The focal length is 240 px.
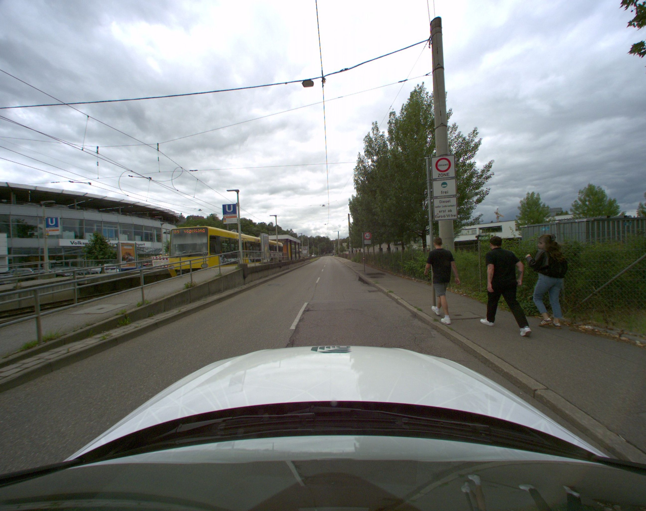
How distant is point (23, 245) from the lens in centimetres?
3369

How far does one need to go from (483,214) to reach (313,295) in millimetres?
13159

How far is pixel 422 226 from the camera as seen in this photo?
47.0 feet

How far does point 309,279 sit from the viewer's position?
16045 mm

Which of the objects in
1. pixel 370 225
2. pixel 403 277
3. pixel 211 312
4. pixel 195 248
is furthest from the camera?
pixel 370 225

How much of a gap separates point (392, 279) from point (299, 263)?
2227cm

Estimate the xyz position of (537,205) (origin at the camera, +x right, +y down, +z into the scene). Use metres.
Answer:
(34.36, -7.76, 39.59)

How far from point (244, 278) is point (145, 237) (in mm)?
52051

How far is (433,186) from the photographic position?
6.07m

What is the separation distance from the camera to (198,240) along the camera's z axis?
14.4 metres

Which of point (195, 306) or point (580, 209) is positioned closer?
point (195, 306)

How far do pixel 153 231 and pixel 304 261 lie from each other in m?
35.0

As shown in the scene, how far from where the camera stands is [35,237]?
35697 mm

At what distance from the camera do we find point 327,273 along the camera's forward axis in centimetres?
2111

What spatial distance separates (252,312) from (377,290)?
19.5 feet

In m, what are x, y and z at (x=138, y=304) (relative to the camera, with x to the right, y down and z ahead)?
(-4.88, 1.28, 6.22)

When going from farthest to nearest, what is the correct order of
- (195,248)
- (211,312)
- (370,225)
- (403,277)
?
1. (370,225)
2. (195,248)
3. (403,277)
4. (211,312)

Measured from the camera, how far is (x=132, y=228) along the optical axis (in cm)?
4530

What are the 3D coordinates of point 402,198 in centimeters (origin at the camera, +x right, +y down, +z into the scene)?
(478, -352, 1549)

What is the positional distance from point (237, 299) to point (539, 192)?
50353 millimetres

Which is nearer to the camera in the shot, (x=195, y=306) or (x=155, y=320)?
(x=155, y=320)

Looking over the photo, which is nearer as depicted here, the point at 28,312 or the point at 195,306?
the point at 195,306

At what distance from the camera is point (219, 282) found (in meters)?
9.84
